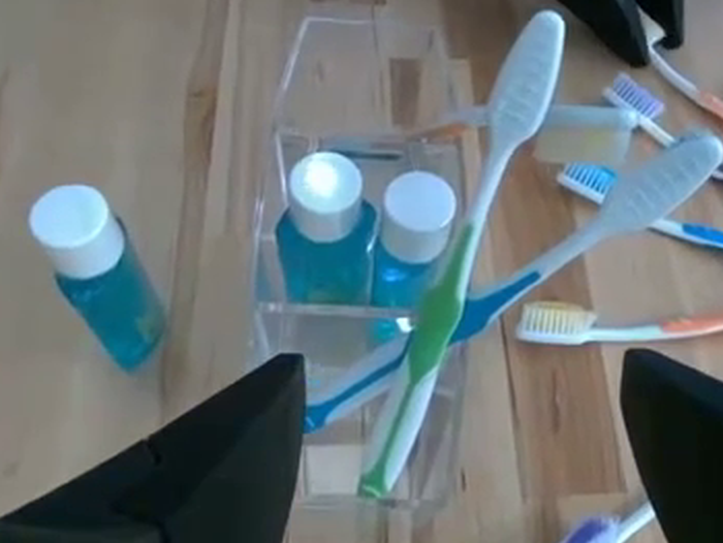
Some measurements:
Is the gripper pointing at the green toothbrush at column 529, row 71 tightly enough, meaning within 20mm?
no
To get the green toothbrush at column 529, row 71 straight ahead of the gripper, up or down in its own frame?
The gripper should go up.
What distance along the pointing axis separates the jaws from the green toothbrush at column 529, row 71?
Around 6.8cm to go.
